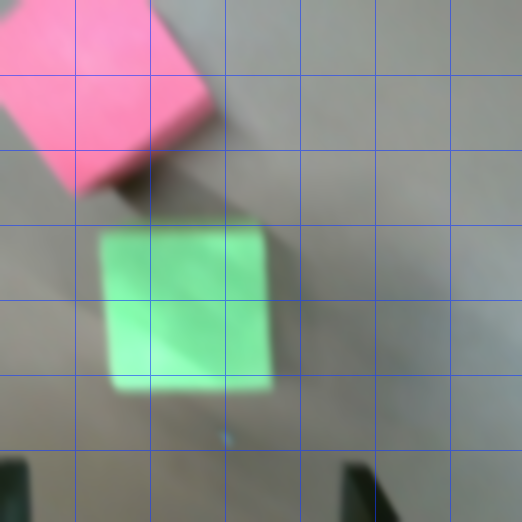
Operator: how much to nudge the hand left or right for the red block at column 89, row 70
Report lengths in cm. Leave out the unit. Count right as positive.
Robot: -3.2
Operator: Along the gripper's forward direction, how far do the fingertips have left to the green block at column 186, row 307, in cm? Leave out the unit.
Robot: 3.3
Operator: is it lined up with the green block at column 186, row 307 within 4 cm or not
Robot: No
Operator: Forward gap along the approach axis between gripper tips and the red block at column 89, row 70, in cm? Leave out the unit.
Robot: 2.1
